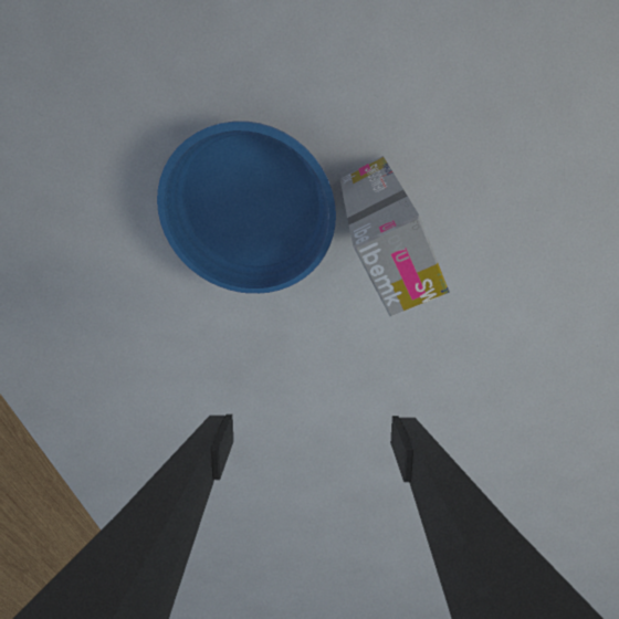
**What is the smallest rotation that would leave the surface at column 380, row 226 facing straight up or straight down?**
90 degrees

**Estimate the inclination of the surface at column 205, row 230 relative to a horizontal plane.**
0 degrees

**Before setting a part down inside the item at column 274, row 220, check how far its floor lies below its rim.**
1.8cm

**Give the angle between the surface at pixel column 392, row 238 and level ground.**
1 degree

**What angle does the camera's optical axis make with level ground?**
55 degrees

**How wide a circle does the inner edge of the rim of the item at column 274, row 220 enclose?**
8.4cm

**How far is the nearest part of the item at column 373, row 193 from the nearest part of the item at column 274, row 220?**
0.5cm

